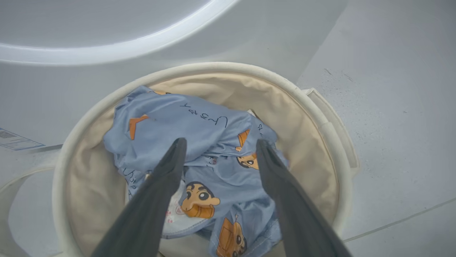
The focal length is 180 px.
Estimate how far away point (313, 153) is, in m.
0.22
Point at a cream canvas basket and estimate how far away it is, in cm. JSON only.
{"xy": [241, 86], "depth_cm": 26.3}
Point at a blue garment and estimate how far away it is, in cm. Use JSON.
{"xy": [227, 204], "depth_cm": 16.7}
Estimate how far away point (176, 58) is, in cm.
22.0
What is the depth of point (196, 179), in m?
0.17
